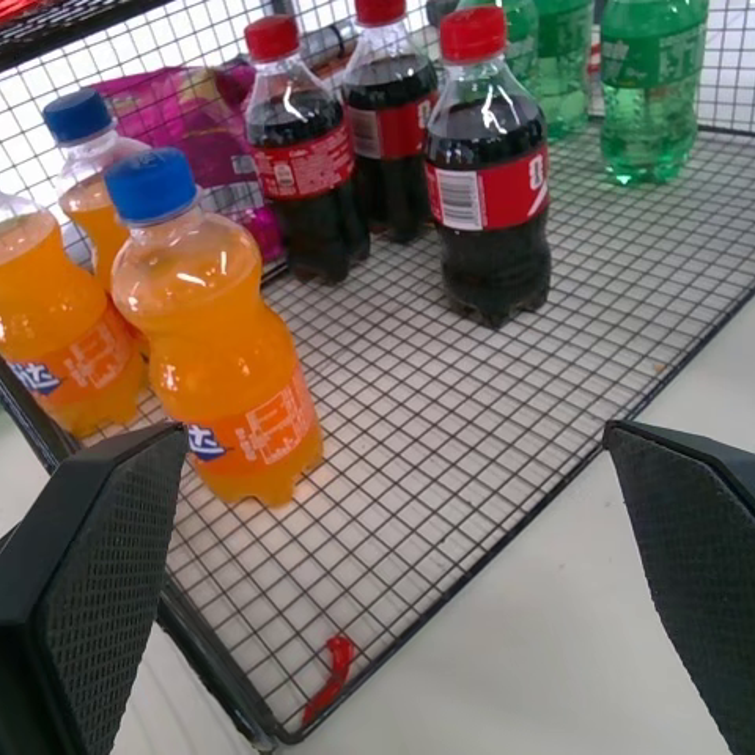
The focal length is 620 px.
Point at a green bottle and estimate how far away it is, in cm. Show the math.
Location: (651, 38)
Edges: (604, 92), (696, 92)
Size in the image = 696 - 604 = 92 px
Real size ≈ 5.4 cm
Depth = focal length * real size / size in the image = 620 * 5.4 / 92 = 36.4 cm
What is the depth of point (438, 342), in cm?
34.6
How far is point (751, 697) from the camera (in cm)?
6.9
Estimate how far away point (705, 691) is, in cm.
7.8
